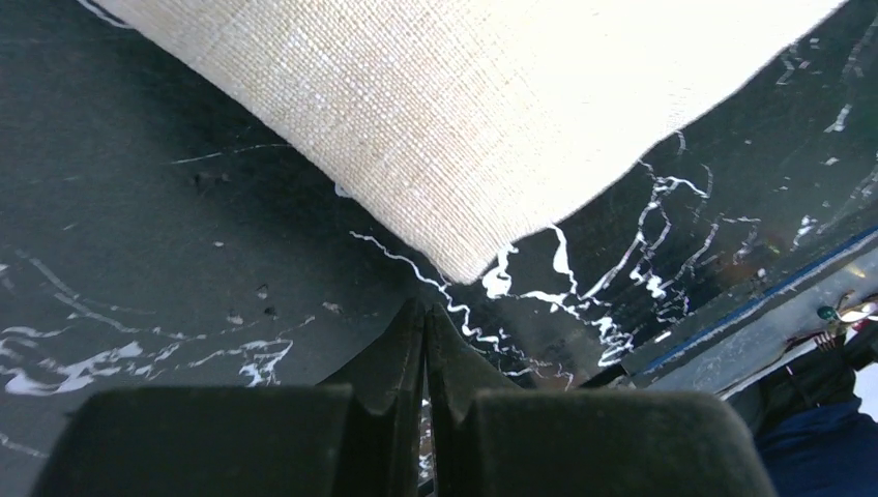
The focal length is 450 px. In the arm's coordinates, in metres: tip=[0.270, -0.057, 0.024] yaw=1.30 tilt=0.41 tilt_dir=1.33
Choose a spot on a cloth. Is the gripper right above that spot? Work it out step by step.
Cloth: at (473, 109)
Where the gripper would land: (416, 291)
Offset right in the picture ≈ 0.009 m
Offset up in the picture ≈ 0.074 m
Picture right, in the arm's axes = (cos(yaw), sin(yaw)) = (cos(1.30), sin(1.30)) = (0.267, 0.964)
Picture up, in the arm's axes = (-sin(yaw), cos(yaw)) = (-0.964, 0.267)
Move = offset right × picture right + offset up × picture up = 0.009 × (0.267, 0.964) + 0.074 × (-0.964, 0.267) = (-0.069, 0.028) m
Target = tip + move = (0.270, -0.057) + (-0.069, 0.028) = (0.201, -0.029) m
Distance to move = √((-0.069)² + 0.028²) = 0.074 m
Lined up (within 0.02 m)? 0.074 ≥ 0.02, so no
